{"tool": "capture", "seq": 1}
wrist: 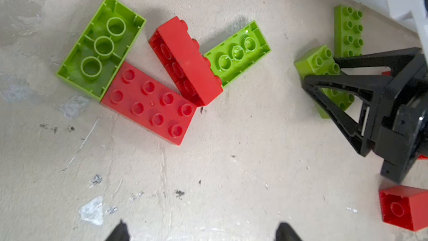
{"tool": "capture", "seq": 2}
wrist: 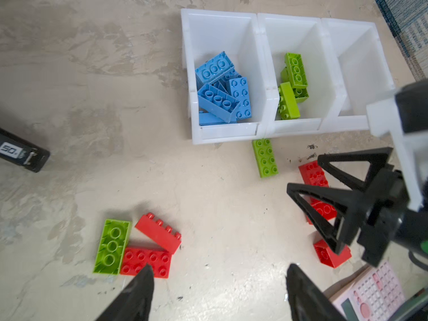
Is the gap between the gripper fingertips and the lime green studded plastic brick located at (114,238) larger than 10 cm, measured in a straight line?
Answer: Yes.
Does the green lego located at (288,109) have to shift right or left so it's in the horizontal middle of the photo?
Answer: Left.
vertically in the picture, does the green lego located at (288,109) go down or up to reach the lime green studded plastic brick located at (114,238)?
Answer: Down.
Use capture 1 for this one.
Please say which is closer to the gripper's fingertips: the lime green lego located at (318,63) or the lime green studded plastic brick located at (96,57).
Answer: The lime green studded plastic brick.
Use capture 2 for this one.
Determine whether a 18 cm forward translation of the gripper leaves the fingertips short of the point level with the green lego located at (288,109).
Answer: Yes.
